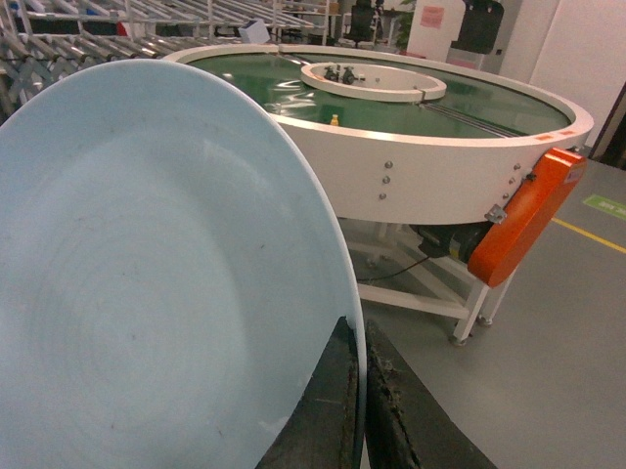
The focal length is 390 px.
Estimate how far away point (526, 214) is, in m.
1.11
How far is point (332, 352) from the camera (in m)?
0.09
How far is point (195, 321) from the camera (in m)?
0.12
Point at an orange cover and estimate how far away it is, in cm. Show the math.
Pixel: (538, 199)
Edges: (481, 279), (571, 152)
Apparent span = sqrt((571 - 481)^2 + (279 - 152)^2) = 156 px
Actual span: about 43.3 cm
Distance = focal length * actual span / apparent span = 390 * 43.3 / 156 = 108.2 cm
